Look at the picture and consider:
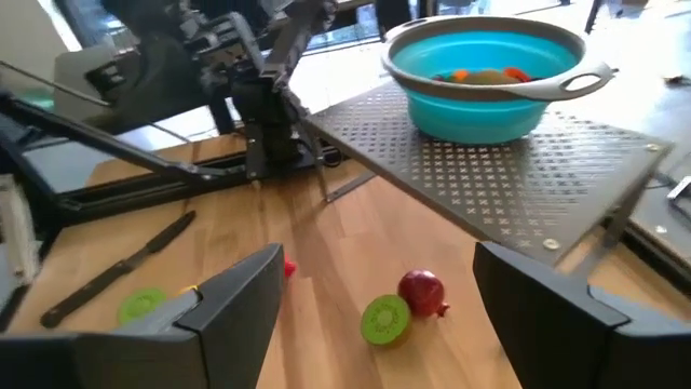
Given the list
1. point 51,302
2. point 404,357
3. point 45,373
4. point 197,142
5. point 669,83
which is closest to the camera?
point 45,373

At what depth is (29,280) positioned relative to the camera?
45.7 centimetres

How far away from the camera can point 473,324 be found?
13.91 inches

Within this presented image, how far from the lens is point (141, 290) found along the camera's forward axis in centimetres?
38.7

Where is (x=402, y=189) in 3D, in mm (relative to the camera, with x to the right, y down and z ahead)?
(47, -4, 332)

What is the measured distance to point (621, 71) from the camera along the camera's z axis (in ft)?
8.40

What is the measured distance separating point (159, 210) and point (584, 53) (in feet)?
1.91

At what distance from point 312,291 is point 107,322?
0.786 feet

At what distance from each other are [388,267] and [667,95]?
278.6 cm

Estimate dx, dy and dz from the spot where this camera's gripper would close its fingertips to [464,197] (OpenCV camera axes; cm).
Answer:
(8.6, -1.6, 19.0)

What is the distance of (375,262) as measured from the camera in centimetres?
42.7

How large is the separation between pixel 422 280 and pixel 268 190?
303mm

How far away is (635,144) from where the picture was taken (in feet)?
1.07

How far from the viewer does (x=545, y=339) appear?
7.4 centimetres

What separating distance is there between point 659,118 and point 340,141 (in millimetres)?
2510

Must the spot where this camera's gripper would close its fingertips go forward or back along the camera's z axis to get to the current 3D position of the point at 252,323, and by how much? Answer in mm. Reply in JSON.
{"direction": "back", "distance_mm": 30}

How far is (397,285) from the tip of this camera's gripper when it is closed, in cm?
30.3

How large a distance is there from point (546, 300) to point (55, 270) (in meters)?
0.60

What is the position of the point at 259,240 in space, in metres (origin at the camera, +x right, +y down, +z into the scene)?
(-0.126, 0.063, 0.474)

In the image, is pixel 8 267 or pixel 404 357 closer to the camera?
pixel 404 357

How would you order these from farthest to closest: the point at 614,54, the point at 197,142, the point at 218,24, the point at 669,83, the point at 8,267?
the point at 614,54
the point at 669,83
the point at 197,142
the point at 8,267
the point at 218,24

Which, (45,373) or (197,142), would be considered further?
(197,142)

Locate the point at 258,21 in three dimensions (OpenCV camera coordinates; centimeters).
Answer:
(-11.8, -21.7, 43.6)

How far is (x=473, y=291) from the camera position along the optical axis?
0.38 metres

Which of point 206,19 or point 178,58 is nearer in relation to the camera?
point 178,58

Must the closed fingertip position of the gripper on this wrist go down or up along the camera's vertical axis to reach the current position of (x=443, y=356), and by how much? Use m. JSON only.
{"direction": "down", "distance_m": 0.137}

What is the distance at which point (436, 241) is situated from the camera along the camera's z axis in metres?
0.44
